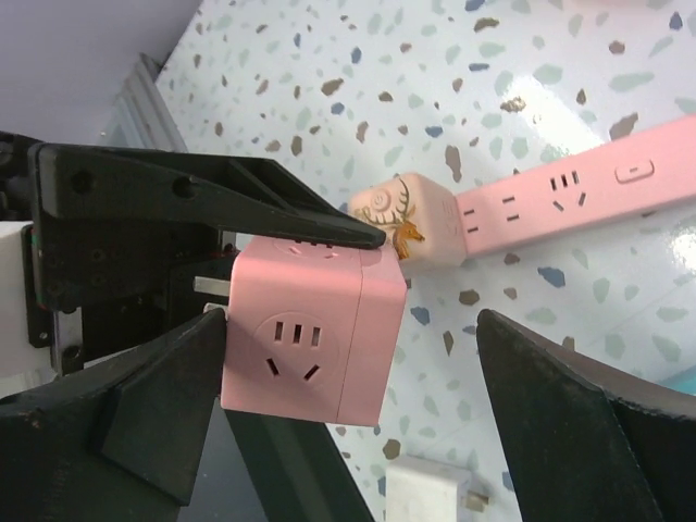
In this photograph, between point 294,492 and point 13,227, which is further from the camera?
point 294,492

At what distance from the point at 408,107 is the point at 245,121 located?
0.694 ft

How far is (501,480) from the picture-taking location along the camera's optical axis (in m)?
0.298

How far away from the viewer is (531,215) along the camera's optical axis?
0.893 feet

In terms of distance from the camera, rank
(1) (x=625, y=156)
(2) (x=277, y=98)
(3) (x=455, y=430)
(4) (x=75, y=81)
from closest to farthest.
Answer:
(1) (x=625, y=156)
(3) (x=455, y=430)
(2) (x=277, y=98)
(4) (x=75, y=81)

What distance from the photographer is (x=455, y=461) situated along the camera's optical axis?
319 millimetres

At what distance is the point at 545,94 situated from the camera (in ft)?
0.987

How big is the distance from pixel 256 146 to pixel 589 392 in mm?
451

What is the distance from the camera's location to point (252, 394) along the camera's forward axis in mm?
154

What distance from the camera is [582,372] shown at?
0.088m

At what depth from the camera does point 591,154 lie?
25.4 centimetres

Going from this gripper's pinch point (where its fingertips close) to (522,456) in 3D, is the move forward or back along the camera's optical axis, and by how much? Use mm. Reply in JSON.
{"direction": "back", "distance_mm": 40}

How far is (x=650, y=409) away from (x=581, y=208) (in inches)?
8.63

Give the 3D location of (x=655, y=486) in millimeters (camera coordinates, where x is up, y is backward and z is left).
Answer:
(-32, -62, -44)

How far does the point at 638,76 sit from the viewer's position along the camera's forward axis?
10.59 inches

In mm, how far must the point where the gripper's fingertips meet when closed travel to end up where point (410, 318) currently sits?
206

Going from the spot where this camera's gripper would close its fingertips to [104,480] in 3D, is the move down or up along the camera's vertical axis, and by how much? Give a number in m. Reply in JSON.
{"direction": "down", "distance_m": 0.021}

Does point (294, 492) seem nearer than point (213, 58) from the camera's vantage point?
Yes

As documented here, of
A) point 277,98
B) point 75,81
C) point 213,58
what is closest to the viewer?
point 277,98

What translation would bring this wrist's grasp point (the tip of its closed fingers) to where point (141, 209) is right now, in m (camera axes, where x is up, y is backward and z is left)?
(0.039, -0.003, 0.076)

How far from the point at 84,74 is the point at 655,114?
0.693 meters

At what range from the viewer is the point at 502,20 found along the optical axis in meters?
0.322

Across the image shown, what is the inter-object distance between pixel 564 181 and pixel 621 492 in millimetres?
230

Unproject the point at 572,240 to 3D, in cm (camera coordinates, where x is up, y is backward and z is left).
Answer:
(1.8, -28.4, -14.4)

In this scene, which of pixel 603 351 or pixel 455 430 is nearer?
pixel 603 351

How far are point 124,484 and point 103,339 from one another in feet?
0.409

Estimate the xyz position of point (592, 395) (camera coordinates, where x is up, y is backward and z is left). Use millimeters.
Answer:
(-23, -77, -43)
